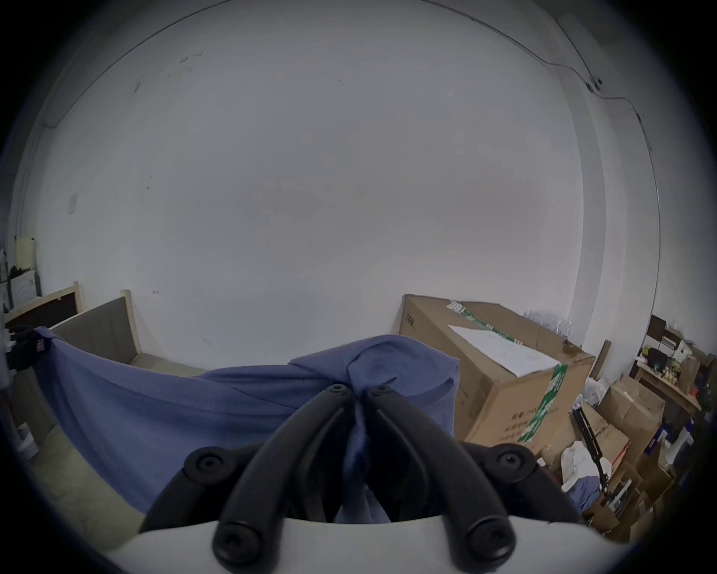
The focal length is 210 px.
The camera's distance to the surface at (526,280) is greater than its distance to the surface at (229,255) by 15 cm.
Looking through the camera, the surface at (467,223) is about 85 cm away.
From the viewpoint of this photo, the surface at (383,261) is 86 cm away.
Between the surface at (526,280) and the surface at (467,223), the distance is 52 cm.
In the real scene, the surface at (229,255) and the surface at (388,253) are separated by 67 cm, point to point.
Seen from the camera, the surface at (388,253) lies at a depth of 85 cm.
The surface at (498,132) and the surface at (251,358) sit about 169 cm from each other.
